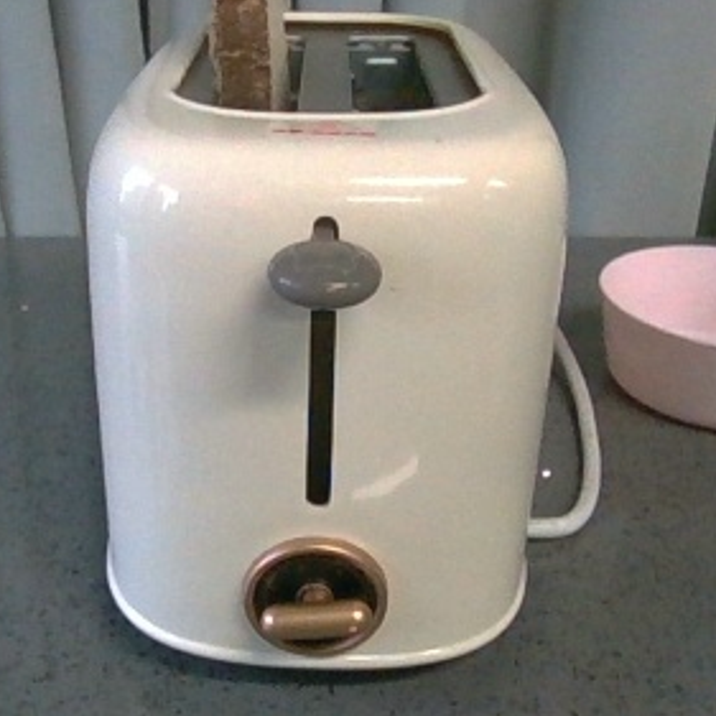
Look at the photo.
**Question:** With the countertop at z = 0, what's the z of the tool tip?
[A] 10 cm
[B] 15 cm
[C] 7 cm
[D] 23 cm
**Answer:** [B]

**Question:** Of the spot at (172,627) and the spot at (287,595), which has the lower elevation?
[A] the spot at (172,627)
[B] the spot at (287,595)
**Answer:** [A]

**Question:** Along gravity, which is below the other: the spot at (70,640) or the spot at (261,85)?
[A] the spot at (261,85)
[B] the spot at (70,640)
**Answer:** [B]

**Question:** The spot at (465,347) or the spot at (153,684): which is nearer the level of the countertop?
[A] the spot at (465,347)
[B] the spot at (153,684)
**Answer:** [B]

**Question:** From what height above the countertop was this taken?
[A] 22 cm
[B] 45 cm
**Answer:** [A]

